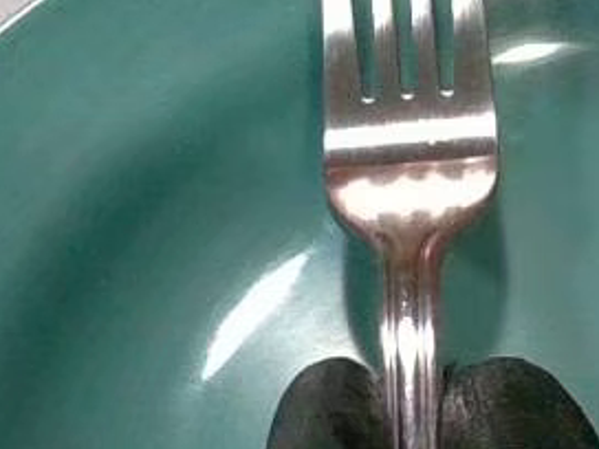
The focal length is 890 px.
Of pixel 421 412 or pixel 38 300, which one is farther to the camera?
pixel 38 300

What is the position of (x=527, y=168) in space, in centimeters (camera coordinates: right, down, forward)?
(3.3, -0.8, 13.0)

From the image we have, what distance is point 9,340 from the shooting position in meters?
0.12

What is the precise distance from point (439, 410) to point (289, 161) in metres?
0.05

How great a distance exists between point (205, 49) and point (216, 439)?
0.06 metres

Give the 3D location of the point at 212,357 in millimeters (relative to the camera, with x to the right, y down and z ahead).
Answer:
(-12, 19, 125)

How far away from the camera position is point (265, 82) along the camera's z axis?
0.14 m

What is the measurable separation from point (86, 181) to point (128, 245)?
0.01 meters

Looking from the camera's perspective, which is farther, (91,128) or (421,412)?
(91,128)

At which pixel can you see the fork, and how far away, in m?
(406,157), 0.116 m

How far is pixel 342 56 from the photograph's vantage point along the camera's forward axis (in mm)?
123

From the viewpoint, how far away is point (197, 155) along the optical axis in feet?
0.44

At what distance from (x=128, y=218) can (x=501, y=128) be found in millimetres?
56

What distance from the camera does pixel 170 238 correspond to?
13.1 cm

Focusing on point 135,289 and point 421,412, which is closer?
point 421,412

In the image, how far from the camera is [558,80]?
133 mm

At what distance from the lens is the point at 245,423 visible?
0.388ft

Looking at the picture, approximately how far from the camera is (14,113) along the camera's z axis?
130 millimetres
